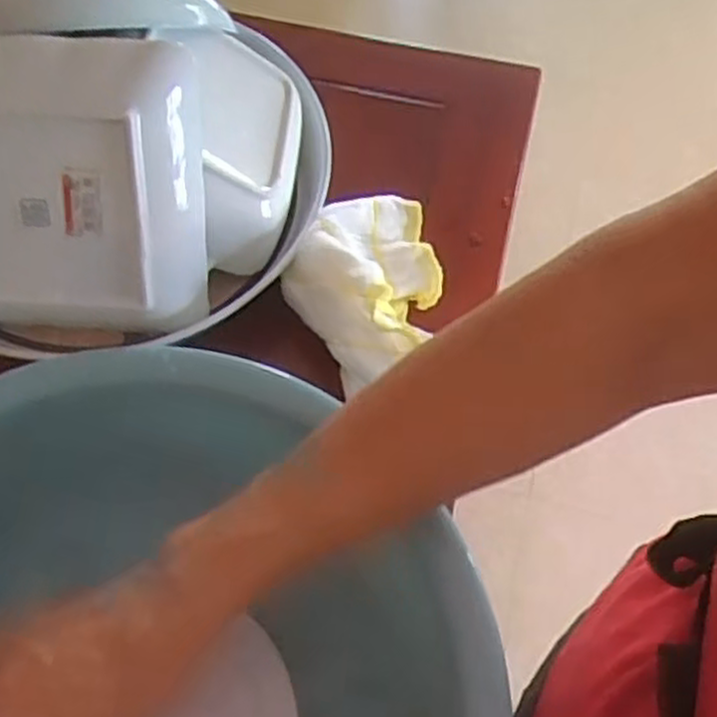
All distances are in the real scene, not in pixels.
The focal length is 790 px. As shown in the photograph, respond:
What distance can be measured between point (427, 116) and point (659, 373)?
0.392 m

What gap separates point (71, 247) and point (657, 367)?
1.047ft

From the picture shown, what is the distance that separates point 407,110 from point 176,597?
43.8 centimetres

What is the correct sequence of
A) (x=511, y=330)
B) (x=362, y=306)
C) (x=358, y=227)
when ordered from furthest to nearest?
(x=358, y=227), (x=362, y=306), (x=511, y=330)

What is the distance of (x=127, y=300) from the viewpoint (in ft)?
1.516

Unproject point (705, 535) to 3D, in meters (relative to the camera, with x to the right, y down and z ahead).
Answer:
(0.146, 0.075, 0.339)

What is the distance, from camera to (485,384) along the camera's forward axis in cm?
29.2

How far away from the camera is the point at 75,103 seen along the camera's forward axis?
407mm

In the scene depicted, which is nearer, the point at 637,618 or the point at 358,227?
the point at 637,618

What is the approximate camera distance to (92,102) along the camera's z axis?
1.332 feet

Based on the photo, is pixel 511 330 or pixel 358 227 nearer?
pixel 511 330

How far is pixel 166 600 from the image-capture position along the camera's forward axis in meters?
0.313

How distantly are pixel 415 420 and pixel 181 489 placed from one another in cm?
19.6

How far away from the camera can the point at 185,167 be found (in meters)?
0.455

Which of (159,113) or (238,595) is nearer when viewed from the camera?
(238,595)

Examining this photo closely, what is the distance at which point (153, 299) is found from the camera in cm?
46.3

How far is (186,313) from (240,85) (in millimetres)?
147

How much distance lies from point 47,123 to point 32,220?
0.056m

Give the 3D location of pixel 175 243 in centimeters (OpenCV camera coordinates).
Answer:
(-10.8, -6.8, 46.2)

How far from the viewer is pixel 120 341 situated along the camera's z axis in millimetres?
504

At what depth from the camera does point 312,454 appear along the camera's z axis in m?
0.316

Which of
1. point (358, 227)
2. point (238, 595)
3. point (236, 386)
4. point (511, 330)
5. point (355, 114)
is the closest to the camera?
point (511, 330)

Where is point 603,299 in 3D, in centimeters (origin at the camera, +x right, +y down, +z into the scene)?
(8.2, -2.0, 27.1)
